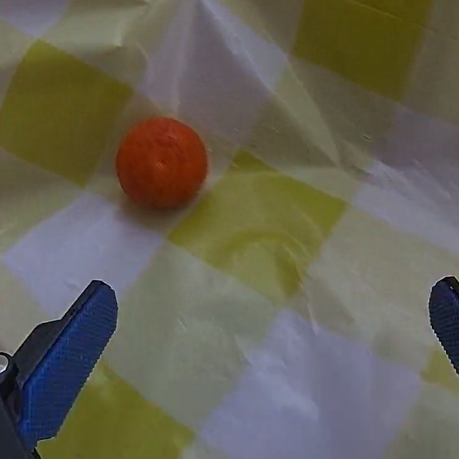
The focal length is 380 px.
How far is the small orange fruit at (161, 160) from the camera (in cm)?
15.4
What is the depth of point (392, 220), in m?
0.156
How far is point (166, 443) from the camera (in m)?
0.101
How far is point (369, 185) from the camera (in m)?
0.166
